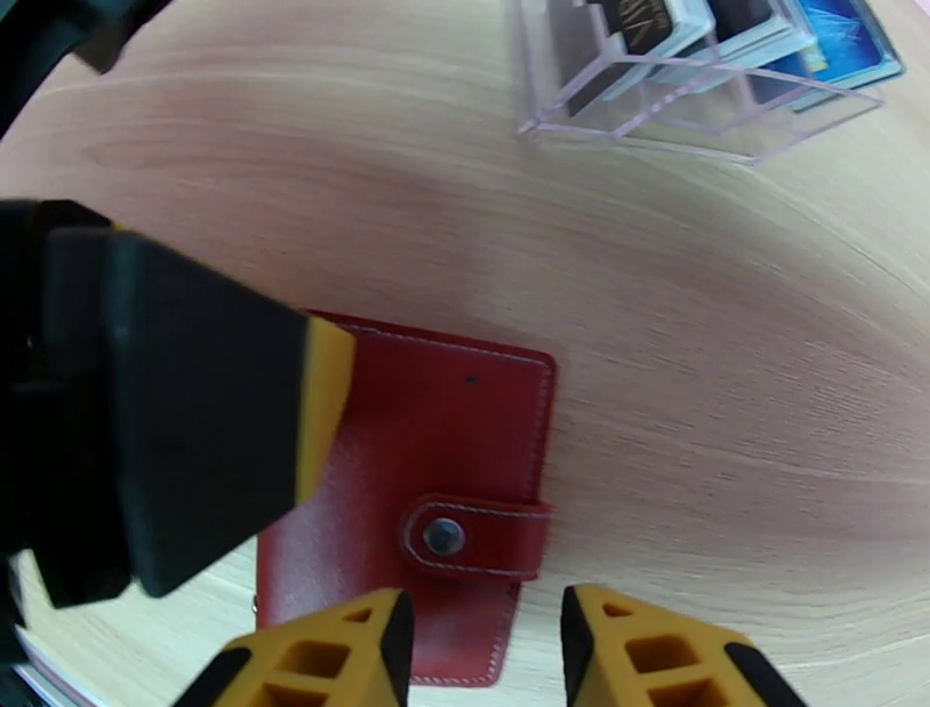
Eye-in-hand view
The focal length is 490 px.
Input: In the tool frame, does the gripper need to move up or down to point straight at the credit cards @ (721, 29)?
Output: up
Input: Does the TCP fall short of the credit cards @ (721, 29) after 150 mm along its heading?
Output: no
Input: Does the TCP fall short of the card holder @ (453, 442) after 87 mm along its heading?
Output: no
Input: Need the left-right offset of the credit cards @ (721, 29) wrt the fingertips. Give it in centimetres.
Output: right: 6.8 cm
